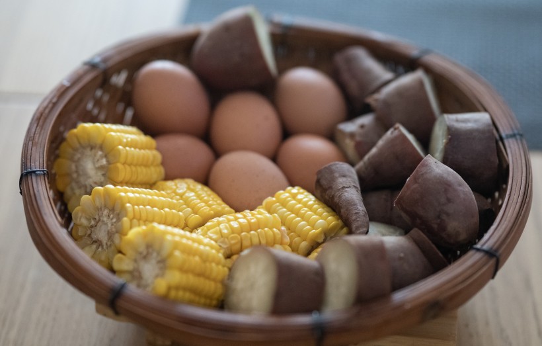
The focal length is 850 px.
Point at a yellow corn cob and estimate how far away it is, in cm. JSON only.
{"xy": [119, 217], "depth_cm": 46.9}
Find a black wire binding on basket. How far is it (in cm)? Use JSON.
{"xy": [490, 255], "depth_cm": 45.0}
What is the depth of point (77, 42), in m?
0.719
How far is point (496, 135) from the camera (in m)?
0.528
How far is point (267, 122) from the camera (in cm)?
57.8
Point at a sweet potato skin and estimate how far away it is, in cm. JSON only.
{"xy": [439, 204], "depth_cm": 47.3}
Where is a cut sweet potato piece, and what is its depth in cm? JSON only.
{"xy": [273, 283], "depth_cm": 42.9}
